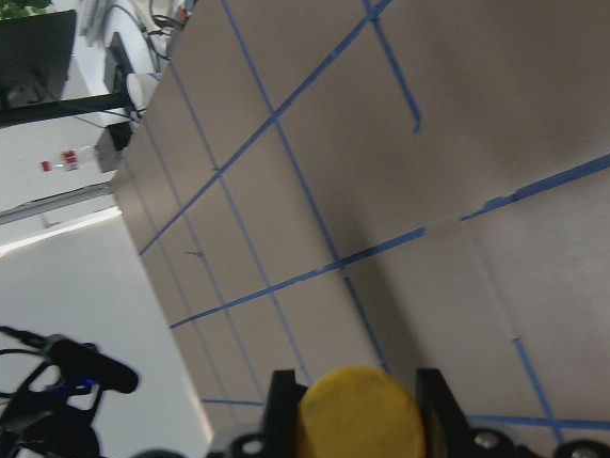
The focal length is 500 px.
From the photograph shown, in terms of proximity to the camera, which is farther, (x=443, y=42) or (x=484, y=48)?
(x=443, y=42)

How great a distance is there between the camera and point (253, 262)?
954mm

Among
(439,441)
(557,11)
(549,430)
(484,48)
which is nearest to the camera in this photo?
(439,441)

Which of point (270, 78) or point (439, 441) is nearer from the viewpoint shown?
point (439, 441)

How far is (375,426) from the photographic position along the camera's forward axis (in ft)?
0.461

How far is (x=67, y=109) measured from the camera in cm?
126.8

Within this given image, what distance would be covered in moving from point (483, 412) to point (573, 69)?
1.342 ft

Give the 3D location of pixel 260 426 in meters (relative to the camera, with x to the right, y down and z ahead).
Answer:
(-0.011, 0.049, 0.125)

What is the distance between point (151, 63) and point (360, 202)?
0.744m

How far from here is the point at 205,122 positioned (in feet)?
3.014

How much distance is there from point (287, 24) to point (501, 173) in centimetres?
34.9

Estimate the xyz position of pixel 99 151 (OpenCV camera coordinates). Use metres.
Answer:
(-0.617, -0.234, 1.505)

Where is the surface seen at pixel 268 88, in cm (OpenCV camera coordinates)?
(-5.4, -20.7, 72.9)

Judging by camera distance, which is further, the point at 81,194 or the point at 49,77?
the point at 81,194

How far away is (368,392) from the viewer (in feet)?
0.479

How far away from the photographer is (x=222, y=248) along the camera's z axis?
1045 millimetres

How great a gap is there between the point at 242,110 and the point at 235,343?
0.589m

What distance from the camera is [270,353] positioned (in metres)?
1.028

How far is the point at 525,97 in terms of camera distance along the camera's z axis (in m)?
0.431

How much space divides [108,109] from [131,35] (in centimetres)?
21.1

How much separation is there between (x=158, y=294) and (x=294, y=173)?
93.6 centimetres

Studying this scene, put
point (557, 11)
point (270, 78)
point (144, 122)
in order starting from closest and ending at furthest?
point (557, 11)
point (270, 78)
point (144, 122)

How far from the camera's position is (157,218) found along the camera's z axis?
1304 millimetres
